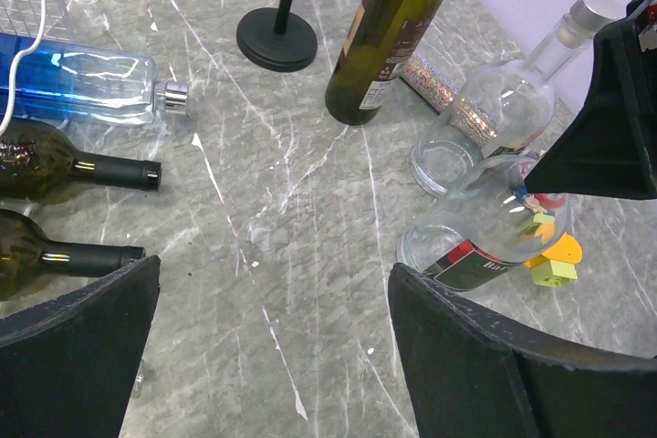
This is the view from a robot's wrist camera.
Would you disagree or agree that, from the camera's view, the blue bottle near column 81, row 82 is not on the gripper's right?
Answer: Agree.
From the camera's view, does putting your hand on the left side of the dark green wine bottle near column 391, row 23 and pushing move the dark green wine bottle near column 391, row 23 toward the blue bottle near column 81, row 82?
Answer: No.
